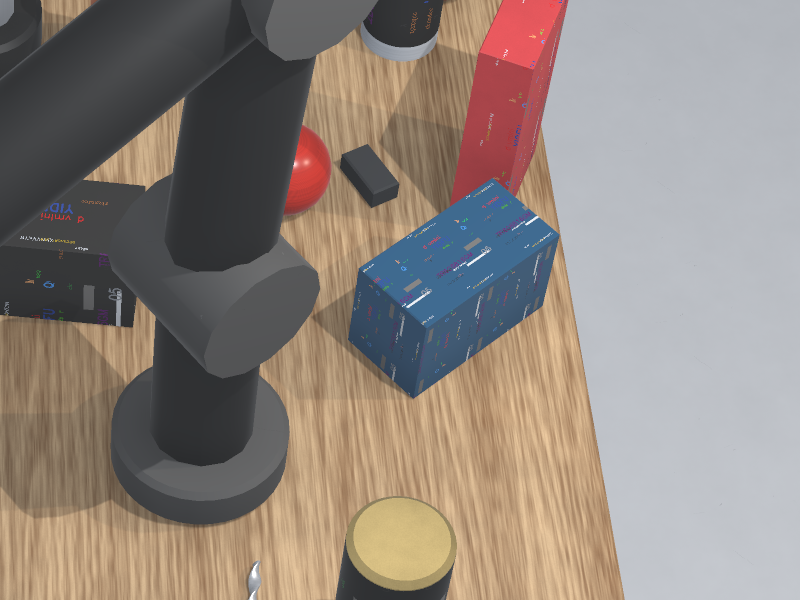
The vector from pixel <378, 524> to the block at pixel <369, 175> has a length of 0.4 m.
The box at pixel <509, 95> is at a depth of 1.8 m.
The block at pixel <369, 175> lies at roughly 1.9 m from the camera.
